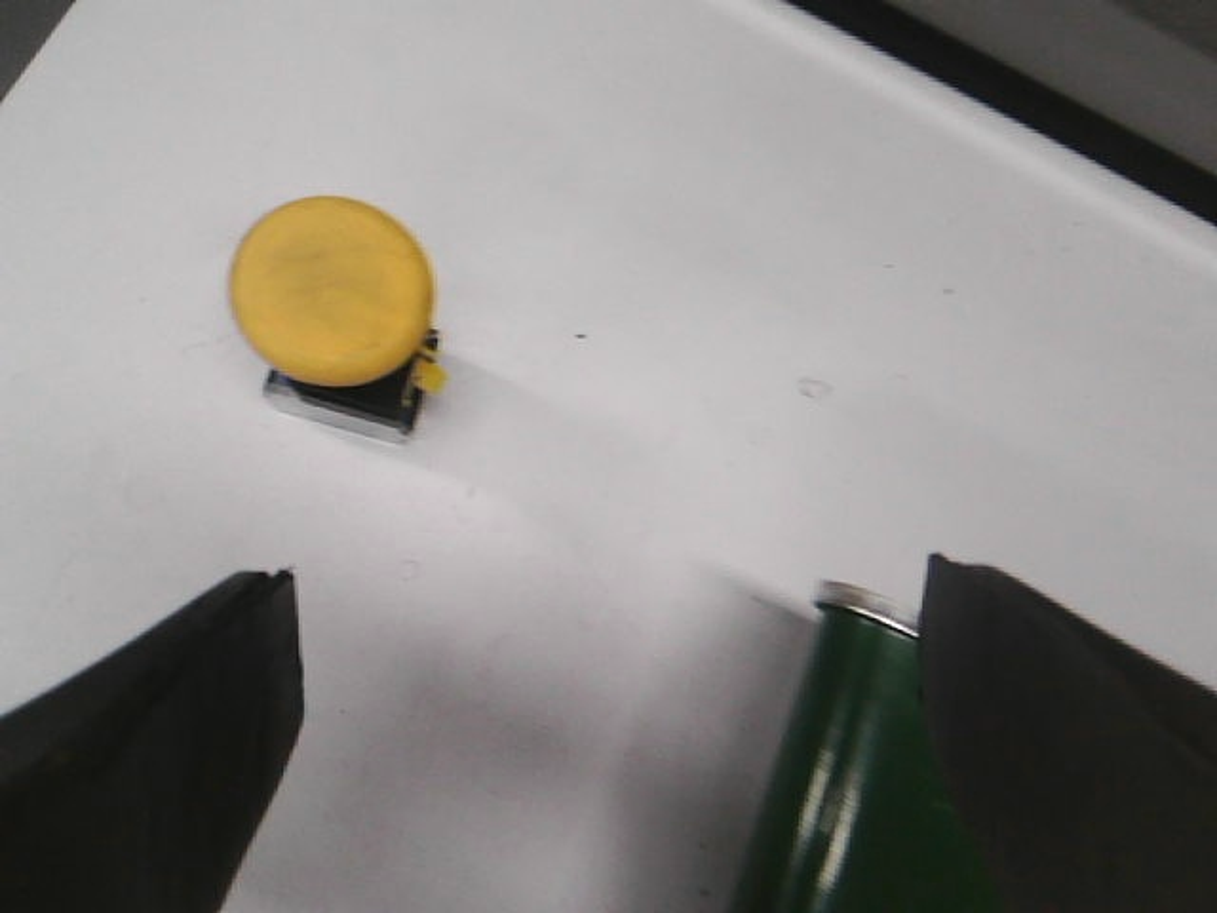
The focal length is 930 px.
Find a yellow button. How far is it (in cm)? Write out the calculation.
Position in the image: (331, 290)
Edges: (231, 291), (432, 291)
Size in the image = 432 - 231 = 201 px
True size: about 3.7 cm
Distance = focal length * true size / size in the image = 930 * 3.7 / 201 = 17.1 cm
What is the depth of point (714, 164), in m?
0.289
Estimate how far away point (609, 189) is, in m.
0.280
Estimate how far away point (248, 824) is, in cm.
9.2
